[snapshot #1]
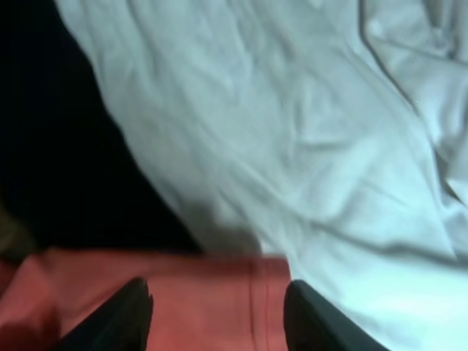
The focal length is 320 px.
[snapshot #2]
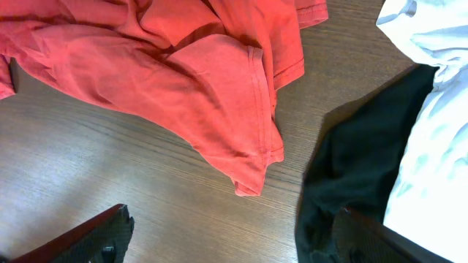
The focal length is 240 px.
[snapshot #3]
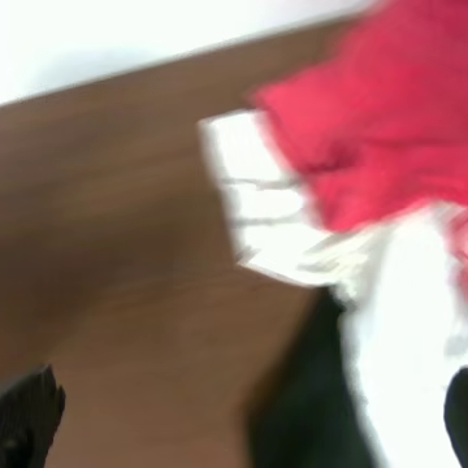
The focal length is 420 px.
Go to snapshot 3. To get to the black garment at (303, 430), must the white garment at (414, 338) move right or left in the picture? left
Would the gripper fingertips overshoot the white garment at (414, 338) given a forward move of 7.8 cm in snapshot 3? no
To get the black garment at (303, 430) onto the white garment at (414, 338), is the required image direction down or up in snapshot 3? up
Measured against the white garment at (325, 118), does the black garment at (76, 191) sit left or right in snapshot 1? left
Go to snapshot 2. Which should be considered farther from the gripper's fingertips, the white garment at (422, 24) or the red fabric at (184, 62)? white garment
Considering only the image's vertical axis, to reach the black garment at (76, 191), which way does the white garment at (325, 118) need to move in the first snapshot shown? down
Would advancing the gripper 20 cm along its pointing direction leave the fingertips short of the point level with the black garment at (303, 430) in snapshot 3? no
